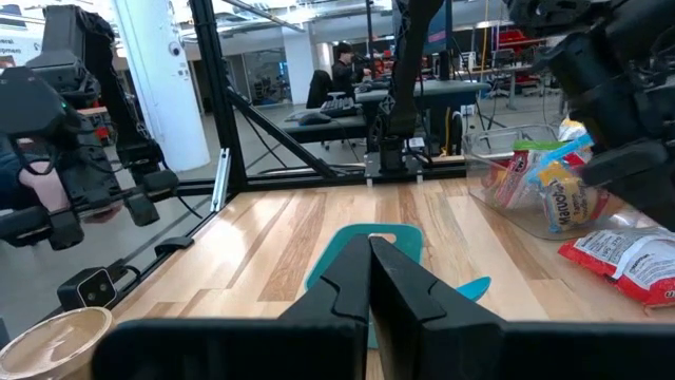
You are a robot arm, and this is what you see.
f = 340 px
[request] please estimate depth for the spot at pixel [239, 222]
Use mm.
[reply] Around 644mm.
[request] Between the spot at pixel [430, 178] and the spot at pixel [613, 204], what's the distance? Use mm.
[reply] Straight line: 346mm.
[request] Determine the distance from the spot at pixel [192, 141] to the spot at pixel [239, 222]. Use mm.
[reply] I'd say 3365mm.
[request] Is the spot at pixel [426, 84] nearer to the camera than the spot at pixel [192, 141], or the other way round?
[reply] Closer: the spot at pixel [426, 84]
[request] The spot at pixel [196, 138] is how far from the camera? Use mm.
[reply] The depth is 3662mm.
